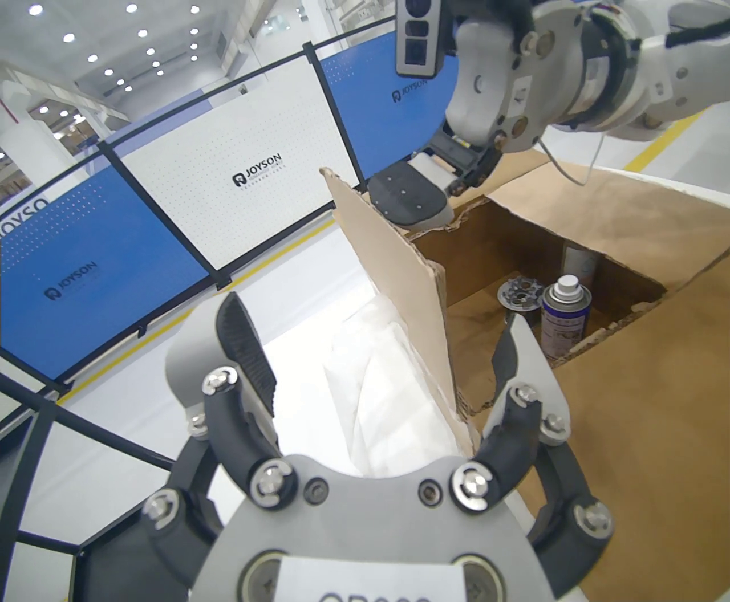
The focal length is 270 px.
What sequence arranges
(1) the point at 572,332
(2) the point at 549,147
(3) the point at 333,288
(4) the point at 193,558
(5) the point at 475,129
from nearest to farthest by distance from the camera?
(4) the point at 193,558, (5) the point at 475,129, (1) the point at 572,332, (3) the point at 333,288, (2) the point at 549,147

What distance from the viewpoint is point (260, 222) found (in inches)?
86.39

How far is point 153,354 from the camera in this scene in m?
1.815

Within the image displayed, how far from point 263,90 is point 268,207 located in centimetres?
78.9

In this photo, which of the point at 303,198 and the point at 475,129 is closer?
the point at 475,129

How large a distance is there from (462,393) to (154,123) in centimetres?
229.1

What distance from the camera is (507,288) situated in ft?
1.172

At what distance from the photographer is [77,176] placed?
59.57 inches

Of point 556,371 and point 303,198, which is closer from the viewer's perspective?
point 556,371

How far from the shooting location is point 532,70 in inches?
5.11

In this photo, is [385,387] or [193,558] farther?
[385,387]

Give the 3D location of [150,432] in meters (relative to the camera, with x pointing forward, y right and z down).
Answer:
(1.320, -1.129, 0.672)

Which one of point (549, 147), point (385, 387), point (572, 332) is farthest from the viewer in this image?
point (549, 147)

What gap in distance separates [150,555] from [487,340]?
81.9cm

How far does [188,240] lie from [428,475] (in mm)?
2401

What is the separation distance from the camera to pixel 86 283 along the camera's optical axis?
1739 millimetres

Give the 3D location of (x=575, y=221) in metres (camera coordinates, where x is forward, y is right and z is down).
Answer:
(0.268, 0.206, -0.081)

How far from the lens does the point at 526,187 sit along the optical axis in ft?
1.081

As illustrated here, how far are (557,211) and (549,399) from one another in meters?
0.273

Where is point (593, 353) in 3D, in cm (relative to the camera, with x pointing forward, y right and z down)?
(16.7, 14.1, 3.3)

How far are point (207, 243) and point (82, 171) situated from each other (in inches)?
31.74

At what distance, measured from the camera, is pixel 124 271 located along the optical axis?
1.831 m

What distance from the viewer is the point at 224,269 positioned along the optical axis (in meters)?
2.209
